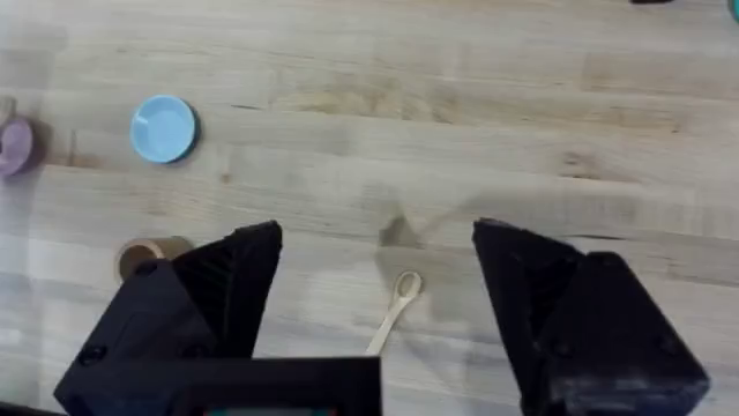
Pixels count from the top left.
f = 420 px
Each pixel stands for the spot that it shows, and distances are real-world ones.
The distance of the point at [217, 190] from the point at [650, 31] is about 49.4 centimetres.
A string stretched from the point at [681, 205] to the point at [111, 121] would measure 63.6 centimetres.
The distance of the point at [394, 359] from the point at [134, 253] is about 29.4 centimetres.
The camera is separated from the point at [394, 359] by 44.8 centimetres.
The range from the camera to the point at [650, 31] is 43.5 centimetres.
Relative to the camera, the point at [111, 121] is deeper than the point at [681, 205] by 8.6 centimetres.
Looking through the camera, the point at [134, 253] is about 44.0 centimetres away.
